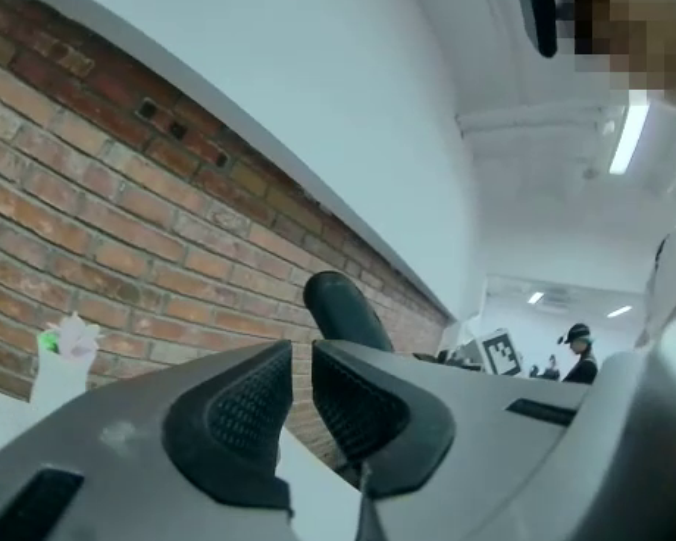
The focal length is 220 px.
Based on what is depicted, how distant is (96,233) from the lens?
0.261 metres

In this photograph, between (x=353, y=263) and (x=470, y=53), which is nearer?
(x=353, y=263)

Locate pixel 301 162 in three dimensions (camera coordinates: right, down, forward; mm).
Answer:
(-74, -233, 438)

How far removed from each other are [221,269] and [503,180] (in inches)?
105.15

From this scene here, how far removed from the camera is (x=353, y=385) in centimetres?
8.8

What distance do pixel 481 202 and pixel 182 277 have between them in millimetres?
2925

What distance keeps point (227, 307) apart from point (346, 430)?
50.7 centimetres

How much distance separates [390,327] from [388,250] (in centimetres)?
62.7

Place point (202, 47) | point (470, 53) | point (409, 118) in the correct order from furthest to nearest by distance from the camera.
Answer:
point (470, 53)
point (409, 118)
point (202, 47)

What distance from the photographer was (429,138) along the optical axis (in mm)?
995

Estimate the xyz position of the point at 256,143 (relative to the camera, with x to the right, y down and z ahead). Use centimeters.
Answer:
(-17.3, -27.5, 40.9)

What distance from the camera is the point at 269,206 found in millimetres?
551

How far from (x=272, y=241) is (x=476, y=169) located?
2.417 m

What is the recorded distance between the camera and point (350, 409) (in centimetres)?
9.1

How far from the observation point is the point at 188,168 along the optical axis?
1.211ft

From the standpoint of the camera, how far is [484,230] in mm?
2649

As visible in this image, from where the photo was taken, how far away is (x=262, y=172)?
20.02 inches

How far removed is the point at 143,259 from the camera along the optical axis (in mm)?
342

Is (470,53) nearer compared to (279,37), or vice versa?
(279,37)

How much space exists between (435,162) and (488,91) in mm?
1105

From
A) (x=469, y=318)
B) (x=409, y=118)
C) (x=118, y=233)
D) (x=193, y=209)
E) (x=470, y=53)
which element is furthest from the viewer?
(x=469, y=318)

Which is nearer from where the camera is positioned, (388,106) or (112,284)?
(112,284)

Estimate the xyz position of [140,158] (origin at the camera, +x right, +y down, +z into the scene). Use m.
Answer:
(-0.377, -0.206, 0.288)
